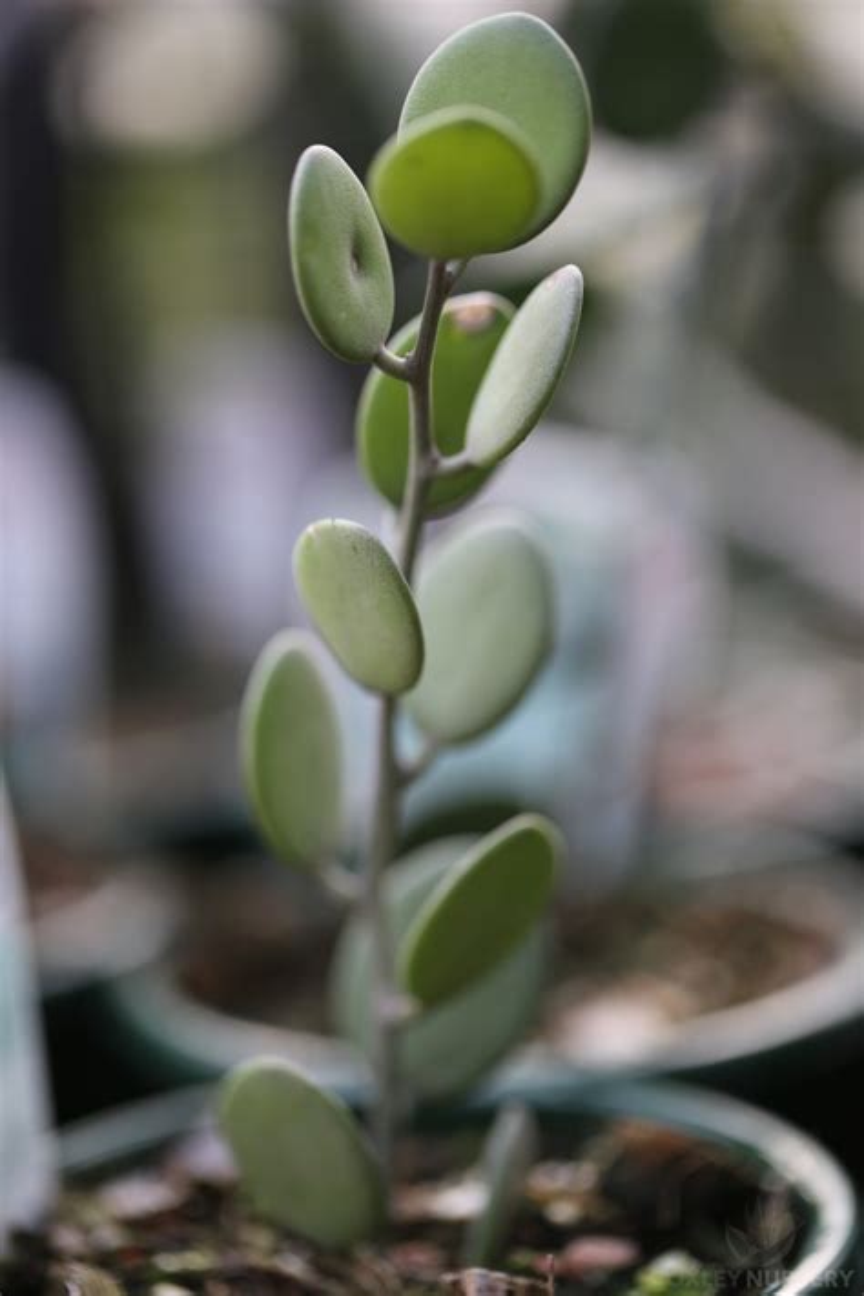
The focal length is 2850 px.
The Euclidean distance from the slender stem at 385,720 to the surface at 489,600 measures 23 millimetres.
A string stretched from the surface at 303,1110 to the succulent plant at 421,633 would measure 69 millimetres.
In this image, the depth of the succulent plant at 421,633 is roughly 344 millimetres.
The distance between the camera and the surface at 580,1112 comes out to 435 millimetres.
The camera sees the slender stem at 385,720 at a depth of 374 millimetres.
